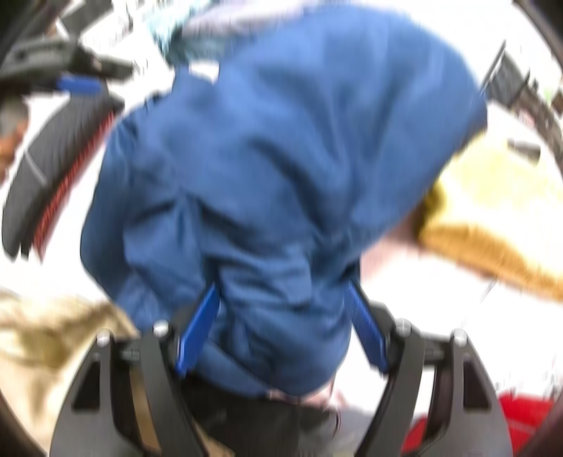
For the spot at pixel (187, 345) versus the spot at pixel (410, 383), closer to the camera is the spot at pixel (410, 383).
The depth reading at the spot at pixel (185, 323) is 7.6 centimetres.
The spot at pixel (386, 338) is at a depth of 6.8 centimetres.
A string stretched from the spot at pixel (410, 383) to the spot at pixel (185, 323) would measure 8.4 centimetres.
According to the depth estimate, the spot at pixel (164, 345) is 6.5 centimetres from the camera.
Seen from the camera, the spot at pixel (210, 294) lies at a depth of 9.8 centimetres.
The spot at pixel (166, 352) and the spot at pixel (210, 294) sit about 3.9 centimetres from each other.
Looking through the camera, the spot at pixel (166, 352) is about 6.3 centimetres away.
